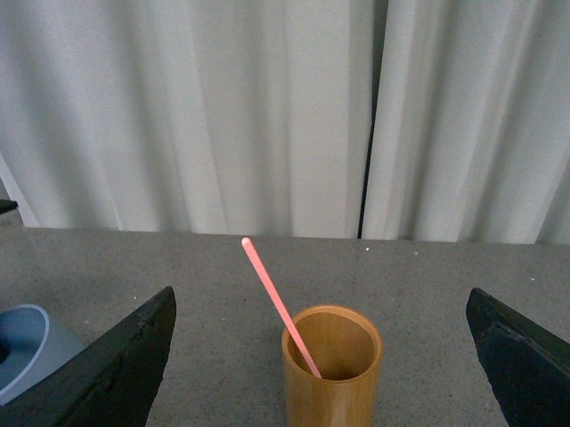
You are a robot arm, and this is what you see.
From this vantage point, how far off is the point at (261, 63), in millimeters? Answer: 519 millimeters.
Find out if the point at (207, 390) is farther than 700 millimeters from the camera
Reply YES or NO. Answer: NO.
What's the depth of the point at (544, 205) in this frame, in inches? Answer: 23 inches.
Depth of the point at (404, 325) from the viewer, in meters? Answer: 0.46 meters.
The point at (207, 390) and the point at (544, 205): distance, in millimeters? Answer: 581 millimeters.
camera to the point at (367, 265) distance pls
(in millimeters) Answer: 566 millimeters.
